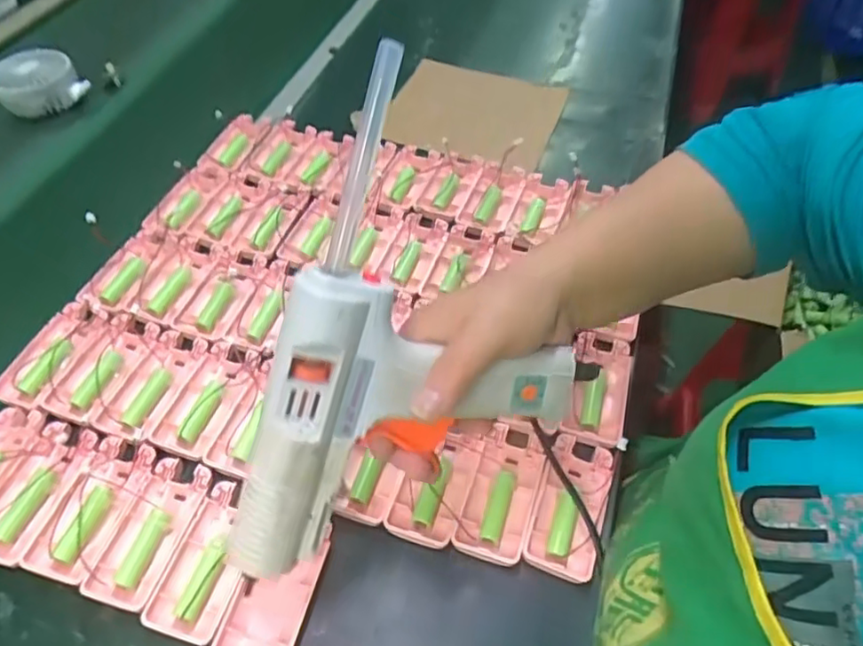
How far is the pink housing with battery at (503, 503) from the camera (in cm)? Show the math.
Endpoints: (527, 422), (481, 559)
True size: about 9.9 cm
Size in the image = sqrt((527 - 481)^2 + (559 - 422)^2) = 145 px
Focal length: about 630 px
Distance from the camera = focal length * true size / size in the image = 630 * 9.9 / 145 = 43.0 cm
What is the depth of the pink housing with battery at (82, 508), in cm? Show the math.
Endpoints: (142, 444), (47, 578)
True size: about 10.9 cm
Size in the image = sqrt((142 - 47)^2 + (578 - 444)^2) = 164 px
Distance from the camera = focal length * true size / size in the image = 630 * 10.9 / 164 = 41.9 cm
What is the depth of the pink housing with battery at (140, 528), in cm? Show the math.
Endpoints: (198, 464), (116, 608)
True size: about 10.8 cm
Size in the image = sqrt((198 - 116)^2 + (608 - 464)^2) = 166 px
Distance from the camera = focal length * true size / size in the image = 630 * 10.8 / 166 = 41.0 cm
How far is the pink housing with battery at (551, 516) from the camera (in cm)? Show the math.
Endpoints: (587, 442), (554, 576)
True size: about 9.2 cm
Size in the image = sqrt((587 - 554)^2 + (576 - 442)^2) = 138 px
Distance from the camera = focal length * true size / size in the image = 630 * 9.2 / 138 = 42.0 cm
